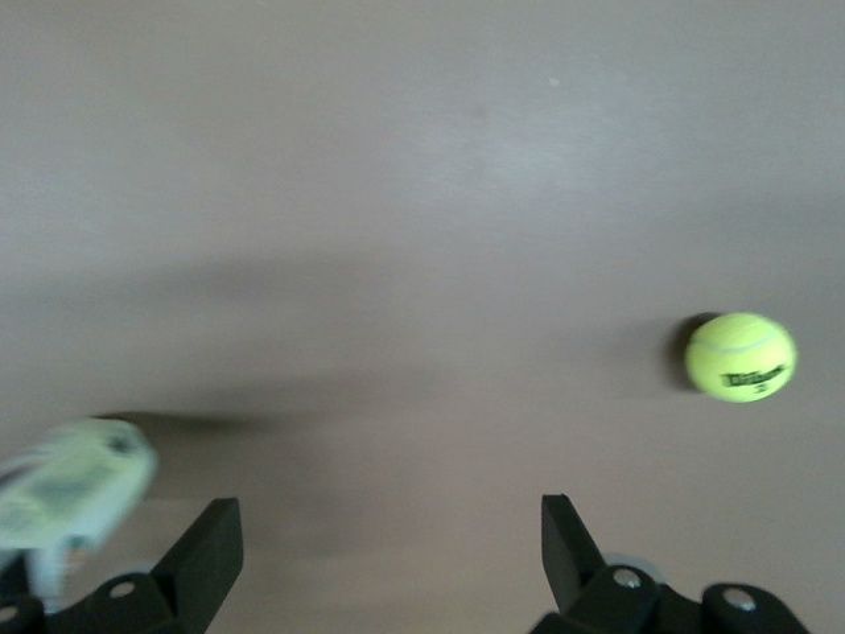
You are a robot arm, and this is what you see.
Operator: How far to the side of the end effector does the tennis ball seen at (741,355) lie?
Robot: Around 23.7 cm right.
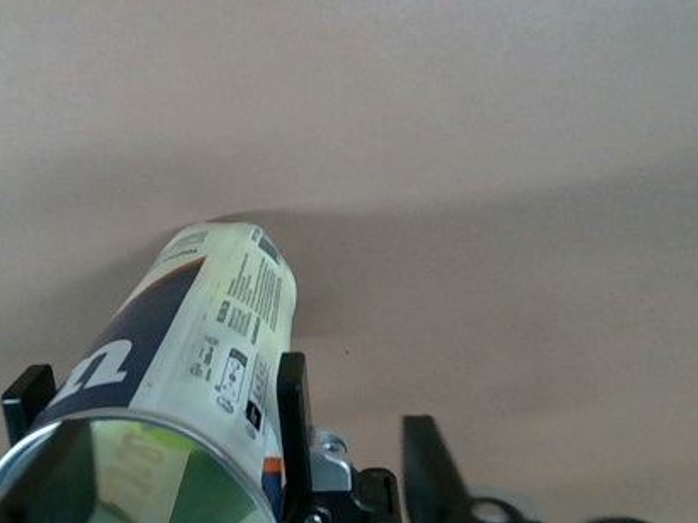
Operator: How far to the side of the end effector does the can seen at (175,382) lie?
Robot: Around 1.9 cm left.
